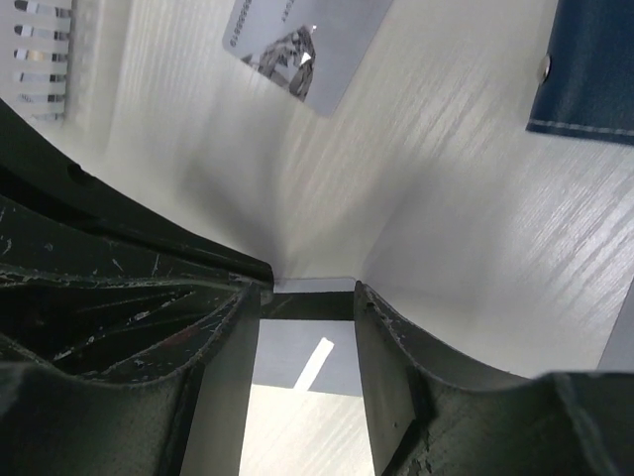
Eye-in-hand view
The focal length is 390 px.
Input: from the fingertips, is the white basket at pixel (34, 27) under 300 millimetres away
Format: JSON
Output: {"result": true}
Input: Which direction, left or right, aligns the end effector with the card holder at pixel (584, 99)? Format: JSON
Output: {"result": "right"}
